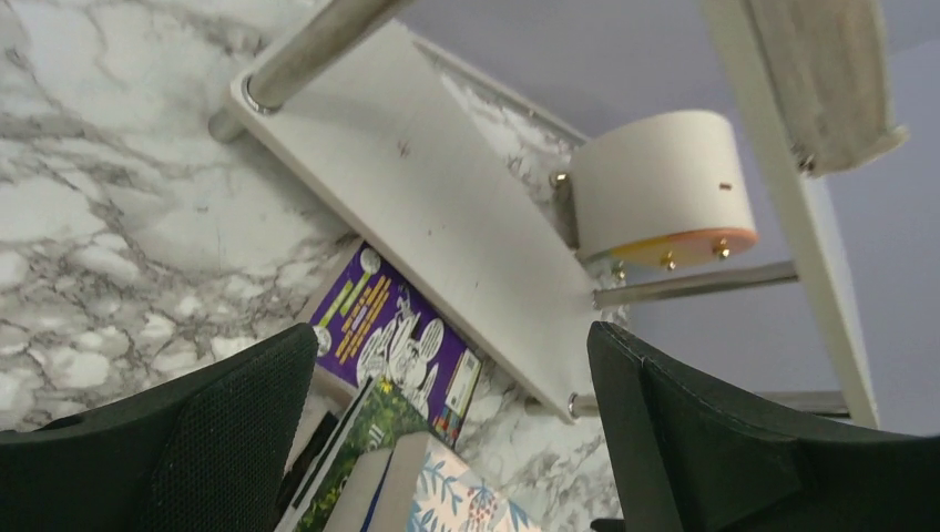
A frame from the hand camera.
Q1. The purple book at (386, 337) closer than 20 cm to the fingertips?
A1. No

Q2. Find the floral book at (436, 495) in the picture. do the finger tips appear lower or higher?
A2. Higher

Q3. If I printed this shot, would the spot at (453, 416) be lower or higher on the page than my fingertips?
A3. Lower

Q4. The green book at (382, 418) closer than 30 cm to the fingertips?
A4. Yes

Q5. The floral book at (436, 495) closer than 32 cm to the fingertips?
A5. Yes

